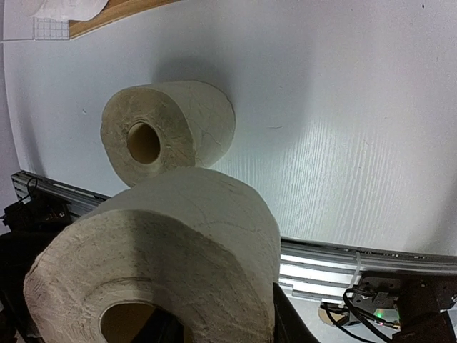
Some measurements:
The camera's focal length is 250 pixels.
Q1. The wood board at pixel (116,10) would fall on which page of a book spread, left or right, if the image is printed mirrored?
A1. right

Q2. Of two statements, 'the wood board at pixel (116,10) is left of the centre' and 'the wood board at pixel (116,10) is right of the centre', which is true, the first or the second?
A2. the first

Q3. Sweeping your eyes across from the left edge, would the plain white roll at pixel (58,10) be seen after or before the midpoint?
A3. before

